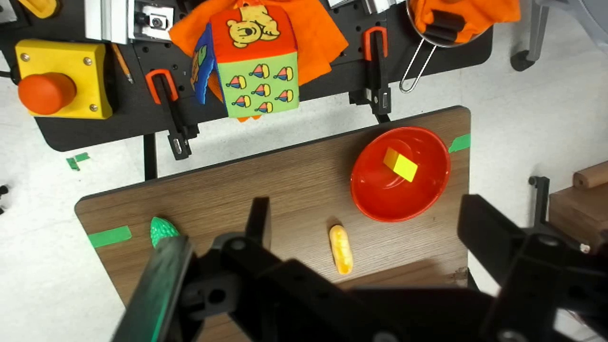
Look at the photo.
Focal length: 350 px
Between the point at (443, 93) and the point at (516, 291), which is at greater depth? Use a full sentence.
In this photo, of the point at (443, 93) and the point at (516, 291), the more distant one is the point at (443, 93).

I'd like the distance from the camera to the point at (128, 149). Use a full sentence.
The estimated depth of the point at (128, 149) from the camera is 117 cm.

From the camera's point of view, is the point at (366, 283) or the point at (176, 307) farther away? Use a full sentence.
Of the point at (176, 307) and the point at (366, 283), the one sitting further away is the point at (366, 283).

